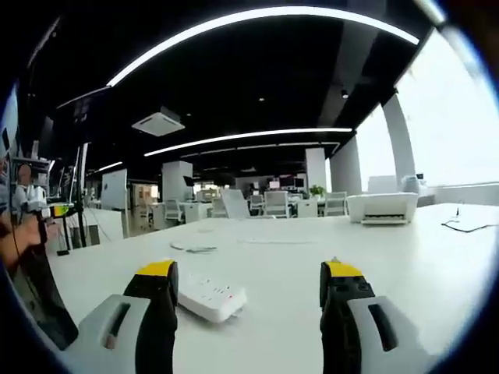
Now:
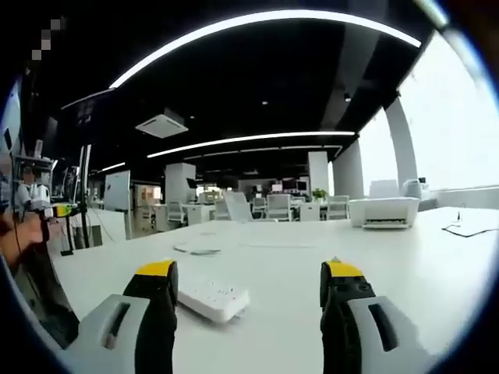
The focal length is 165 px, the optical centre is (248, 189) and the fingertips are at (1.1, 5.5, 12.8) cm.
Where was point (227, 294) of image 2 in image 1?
[224, 292]
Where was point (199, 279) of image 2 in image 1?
[195, 277]
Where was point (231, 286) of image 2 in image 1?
[228, 284]
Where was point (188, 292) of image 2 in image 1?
[184, 291]
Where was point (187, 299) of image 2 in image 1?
[183, 298]
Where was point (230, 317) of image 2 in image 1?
[227, 317]
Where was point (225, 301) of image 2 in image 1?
[221, 299]
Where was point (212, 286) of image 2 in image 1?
[207, 284]
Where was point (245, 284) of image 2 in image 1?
[242, 282]
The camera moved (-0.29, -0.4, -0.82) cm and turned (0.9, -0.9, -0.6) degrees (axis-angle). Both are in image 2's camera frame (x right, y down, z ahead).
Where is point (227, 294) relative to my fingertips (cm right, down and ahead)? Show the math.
Match in image 1: (224, 292)
Lens distortion: too large to triangulate
Estimated depth ≈ 20.6 cm
Right of the camera ≈ -3.1 cm
Down from the camera ≈ 15.5 cm
Offset = (right, down, depth) - fingertips = (-3.1, 15.5, 20.6) - (1.1, 5.5, 12.8) = (-4.2, 10.0, 7.8) cm
Would closing now pinch that exact spot? no
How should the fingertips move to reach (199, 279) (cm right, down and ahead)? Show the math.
Match in image 1: (195, 277)
Lens distortion: too large to triangulate
Estimated depth ≈ 25.4 cm
Right of the camera ≈ -8.7 cm
Down from the camera ≈ 16.1 cm
Offset = (right, down, depth) - fingertips = (-8.7, 16.1, 25.4) - (1.1, 5.5, 12.8) = (-9.8, 10.6, 12.6) cm
Would closing now pinch that exact spot? no
